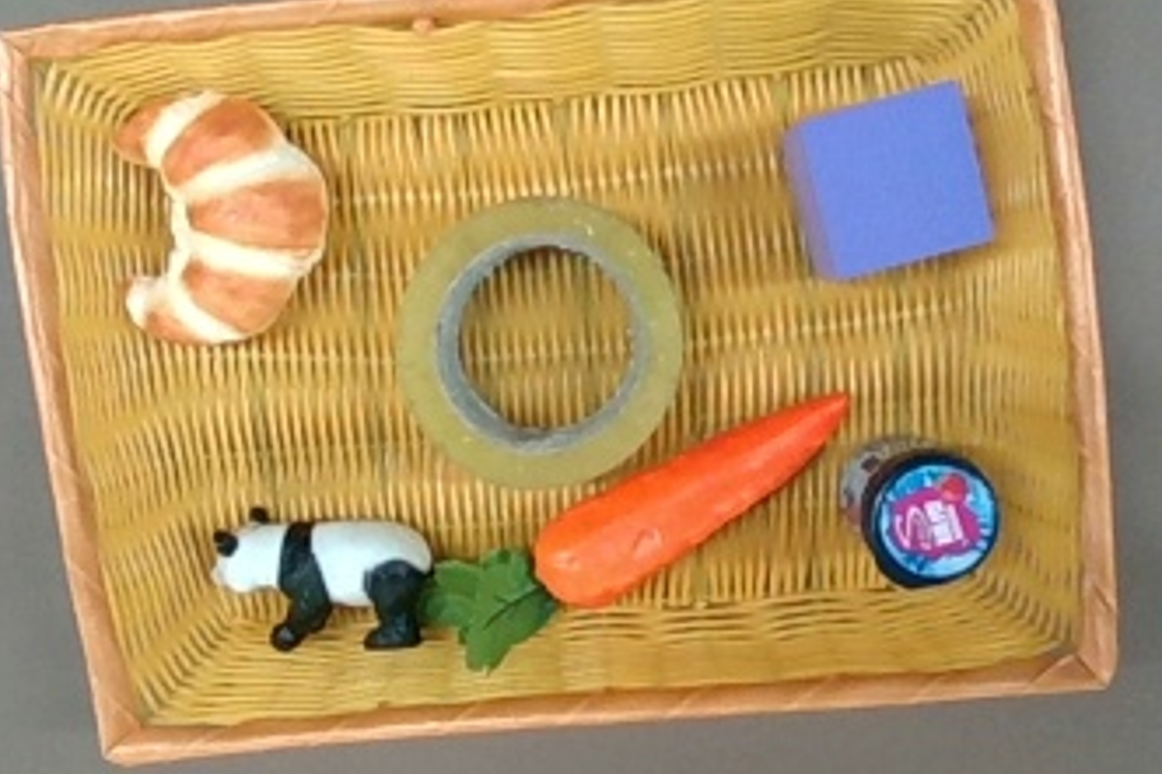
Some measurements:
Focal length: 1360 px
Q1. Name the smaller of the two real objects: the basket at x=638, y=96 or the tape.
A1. The tape.

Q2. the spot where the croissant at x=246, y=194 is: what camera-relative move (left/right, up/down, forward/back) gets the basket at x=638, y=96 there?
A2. Left by 5.9 inches, down by 1.8 inches, back by 1.7 inches.

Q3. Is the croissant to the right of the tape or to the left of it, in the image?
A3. Left.

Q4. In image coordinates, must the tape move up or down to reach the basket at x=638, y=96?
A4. Up.

